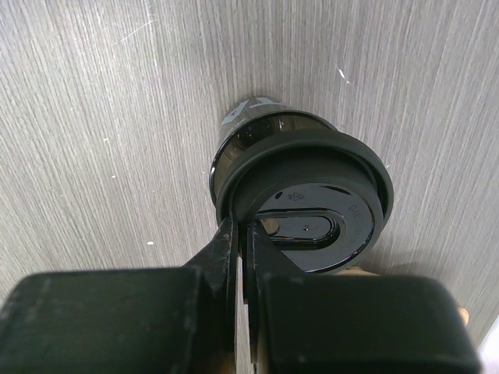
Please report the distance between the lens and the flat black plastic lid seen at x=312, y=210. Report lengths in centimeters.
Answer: The flat black plastic lid seen at x=312, y=210 sits about 13.8 centimetres away.
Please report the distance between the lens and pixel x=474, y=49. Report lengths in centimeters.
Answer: Pixel x=474, y=49 sits about 26.3 centimetres away.
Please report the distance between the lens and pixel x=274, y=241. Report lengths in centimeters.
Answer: Pixel x=274, y=241 sits about 15.4 centimetres away.
